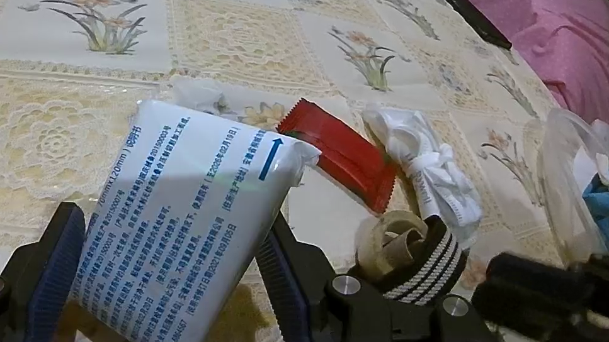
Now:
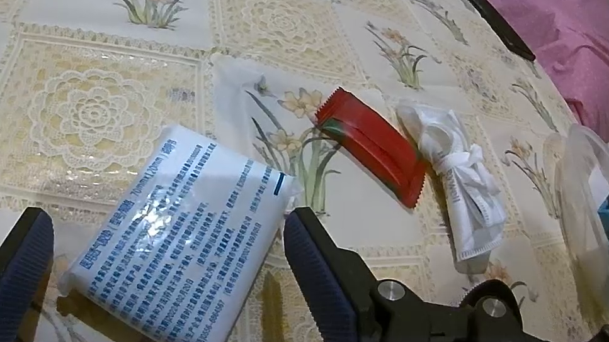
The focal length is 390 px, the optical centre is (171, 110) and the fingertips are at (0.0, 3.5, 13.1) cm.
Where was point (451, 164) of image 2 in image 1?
[420, 166]
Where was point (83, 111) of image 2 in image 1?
[45, 142]
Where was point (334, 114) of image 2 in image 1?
[295, 126]
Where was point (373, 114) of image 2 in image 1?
[337, 122]
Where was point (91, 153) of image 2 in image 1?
[54, 183]
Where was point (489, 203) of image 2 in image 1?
[462, 202]
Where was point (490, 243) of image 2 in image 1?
[466, 241]
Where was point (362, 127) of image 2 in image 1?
[325, 137]
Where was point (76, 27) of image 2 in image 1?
[36, 59]
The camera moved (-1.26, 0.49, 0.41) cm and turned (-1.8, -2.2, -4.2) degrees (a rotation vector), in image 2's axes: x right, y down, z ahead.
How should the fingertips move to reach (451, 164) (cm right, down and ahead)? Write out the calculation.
In image 1: (420, 166)
Lens distortion: too large to triangulate
Depth by eye ≈ 16.5 cm
Right of the camera ≈ 14.7 cm
Down from the camera ≈ 2.8 cm
From the fingertips = (right, down, depth) - fingertips = (14.7, 2.8, 16.5) - (0.0, 3.5, 13.1) = (14.7, -0.7, 3.4) cm
Between the fingers? no
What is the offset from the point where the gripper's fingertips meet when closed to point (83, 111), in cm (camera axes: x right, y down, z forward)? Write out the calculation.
In image 1: (45, 142)
Lens distortion: too large to triangulate
Depth by eye ≈ 16.6 cm
Right of the camera = (x - centre x) * depth / focal length = (83 - 171) * 16.6 / 390 = -3.7 cm
Down from the camera = (y - centre y) * depth / focal length = (111 - 110) * 16.6 / 390 = 0.0 cm
From the fingertips = (right, down, depth) - fingertips = (-3.7, 0.0, 16.6) - (0.0, 3.5, 13.1) = (-3.7, -3.5, 3.5) cm
Between the fingers? no
